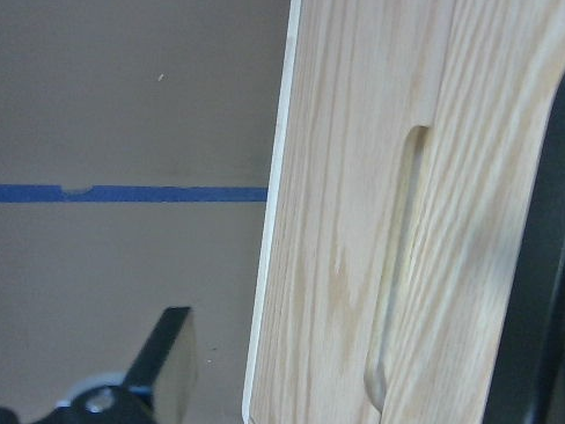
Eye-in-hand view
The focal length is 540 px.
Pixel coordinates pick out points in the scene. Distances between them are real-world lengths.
Straight-line distance, the spot at (210, 250) to the spot at (87, 224): 8 cm.
The distance from the camera to the spot at (248, 85) is 34 cm.
Measured from the camera, the closer of the spot at (87, 224) and the spot at (538, 175) is the spot at (538, 175).
The spot at (22, 264) is at a depth of 32 cm.
The image puts the spot at (210, 250) at a depth of 36 cm.
In the real scene, the spot at (283, 358) and the spot at (22, 264) are separated by 16 cm, point to point.
A string stretched from the spot at (538, 175) to the spot at (12, 372) would measure 32 cm.
